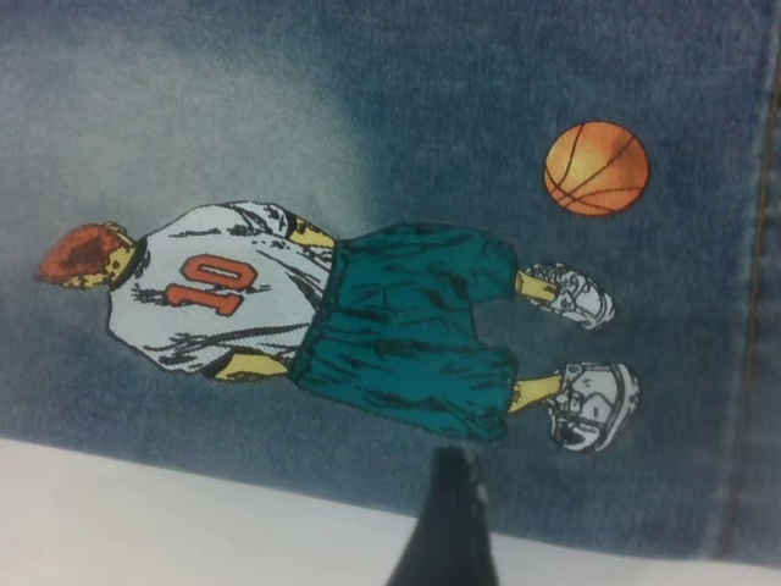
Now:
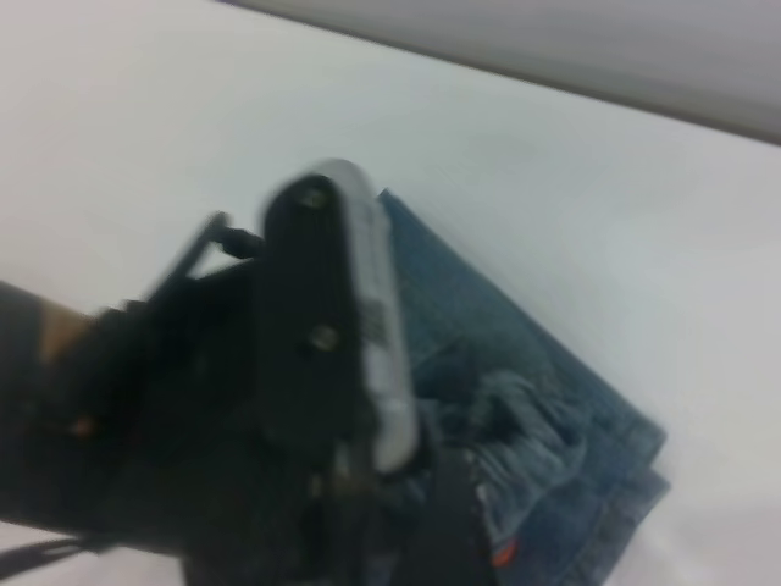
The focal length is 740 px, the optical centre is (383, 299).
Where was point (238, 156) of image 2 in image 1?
out of view
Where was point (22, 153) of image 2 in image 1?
out of view
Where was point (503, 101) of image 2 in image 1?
out of view
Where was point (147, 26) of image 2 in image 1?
out of view
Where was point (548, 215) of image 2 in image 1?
out of view
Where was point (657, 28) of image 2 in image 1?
out of view
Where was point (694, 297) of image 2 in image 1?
out of view
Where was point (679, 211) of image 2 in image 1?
out of view
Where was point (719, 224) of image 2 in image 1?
out of view
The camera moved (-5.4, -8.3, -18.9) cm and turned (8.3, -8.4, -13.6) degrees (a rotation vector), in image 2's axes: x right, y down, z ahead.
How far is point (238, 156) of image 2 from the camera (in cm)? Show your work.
In image 1: out of view, so can't triangulate
Estimated depth ≈ 58.3 cm
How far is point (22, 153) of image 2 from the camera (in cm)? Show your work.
In image 1: out of view, so can't triangulate
Estimated depth ≈ 65.0 cm
